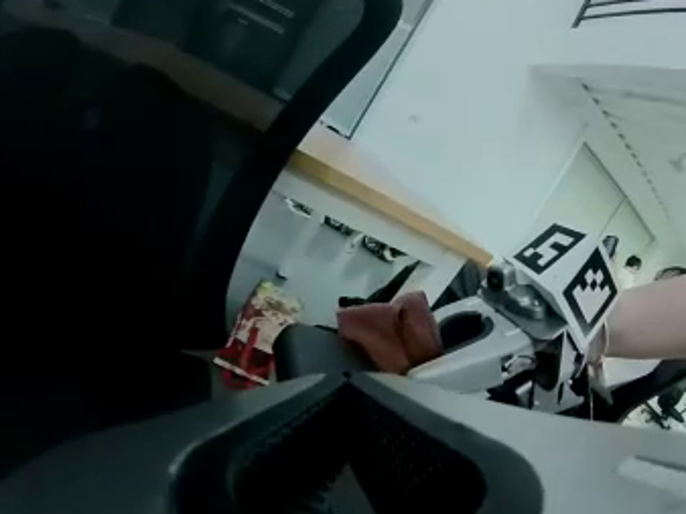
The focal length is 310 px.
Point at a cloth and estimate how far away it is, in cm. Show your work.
Position in the image: (398, 334)
Endpoints: (357, 345), (438, 326)
Size in the image = √((438 − 357)² + (345 − 326)²) = 83 px
Actual size ≈ 6.4 cm
Distance from the camera = focal length × actual size / size in the image = 310 × 6.4 / 83 = 23.9 cm
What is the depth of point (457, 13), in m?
2.383
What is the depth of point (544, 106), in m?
2.815
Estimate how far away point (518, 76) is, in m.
2.653
